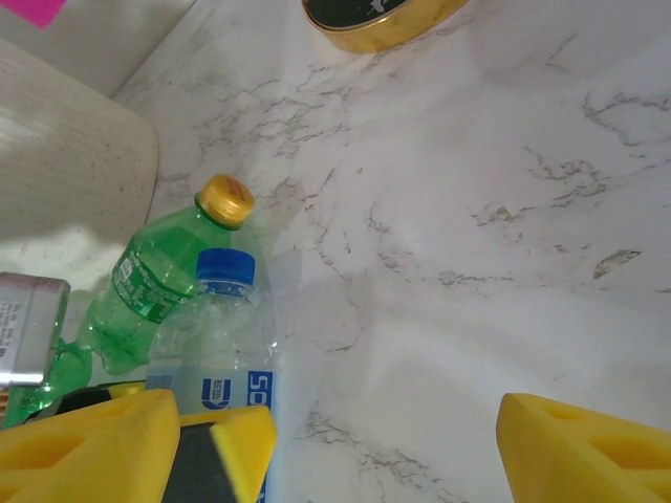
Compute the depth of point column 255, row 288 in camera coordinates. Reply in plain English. In camera coordinates, point column 255, row 288 has a depth of 0.26 m.
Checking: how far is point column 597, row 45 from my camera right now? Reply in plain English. The distance between the lens and point column 597, row 45 is 0.15 m.
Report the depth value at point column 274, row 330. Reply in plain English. Point column 274, row 330 has a depth from the camera of 0.24 m.
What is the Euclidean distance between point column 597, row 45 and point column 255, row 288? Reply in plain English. The distance from point column 597, row 45 to point column 255, row 288 is 0.21 m.
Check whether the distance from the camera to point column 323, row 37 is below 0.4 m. yes
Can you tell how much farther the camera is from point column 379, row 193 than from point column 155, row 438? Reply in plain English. The distance from the camera to point column 379, row 193 exceeds that to point column 155, row 438 by 0.12 m.
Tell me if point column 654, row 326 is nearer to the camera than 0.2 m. yes
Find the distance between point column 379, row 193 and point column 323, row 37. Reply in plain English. Point column 379, row 193 and point column 323, row 37 sit about 0.14 m from each other.
